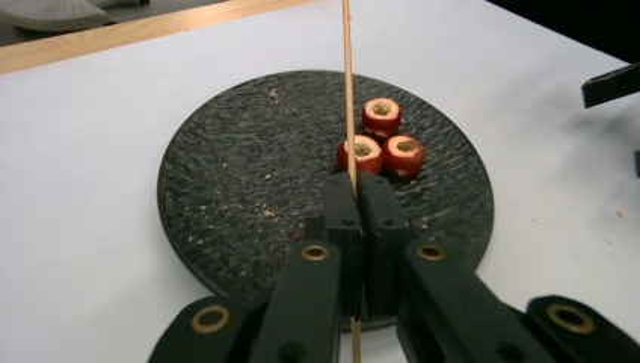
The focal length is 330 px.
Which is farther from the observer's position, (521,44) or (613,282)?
(521,44)

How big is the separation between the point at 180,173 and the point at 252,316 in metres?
0.157

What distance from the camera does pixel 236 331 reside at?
5.4cm

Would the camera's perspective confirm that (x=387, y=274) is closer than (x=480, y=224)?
Yes

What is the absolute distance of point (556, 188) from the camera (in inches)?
9.56

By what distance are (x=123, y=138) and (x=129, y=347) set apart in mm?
153

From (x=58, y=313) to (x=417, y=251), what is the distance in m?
0.184

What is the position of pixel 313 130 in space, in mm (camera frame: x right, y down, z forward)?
(-4, -38, 248)

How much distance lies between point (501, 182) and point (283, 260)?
0.573ft

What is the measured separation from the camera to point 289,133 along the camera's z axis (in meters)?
0.243

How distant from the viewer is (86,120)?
0.829 ft

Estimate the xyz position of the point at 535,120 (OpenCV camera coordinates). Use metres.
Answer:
(0.198, -0.055, 0.296)

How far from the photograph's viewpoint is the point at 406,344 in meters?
0.073

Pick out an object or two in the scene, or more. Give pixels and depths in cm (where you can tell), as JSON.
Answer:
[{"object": "plate", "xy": [227, 188], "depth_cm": 20.3}, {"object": "wooden skewer", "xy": [347, 83]}]

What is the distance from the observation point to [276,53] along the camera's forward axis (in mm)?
338

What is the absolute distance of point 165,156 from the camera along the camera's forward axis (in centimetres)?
20.2

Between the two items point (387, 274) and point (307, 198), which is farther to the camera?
point (307, 198)

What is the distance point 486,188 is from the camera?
0.206 meters
